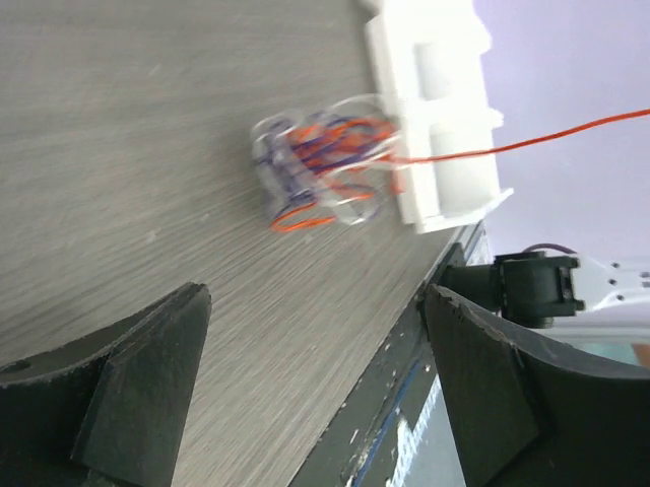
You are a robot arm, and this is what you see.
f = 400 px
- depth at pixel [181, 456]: 19 centimeters
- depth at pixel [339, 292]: 32 centimeters
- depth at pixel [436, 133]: 54 centimeters
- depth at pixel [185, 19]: 22 centimeters
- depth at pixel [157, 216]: 19 centimeters
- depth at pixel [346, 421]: 31 centimeters
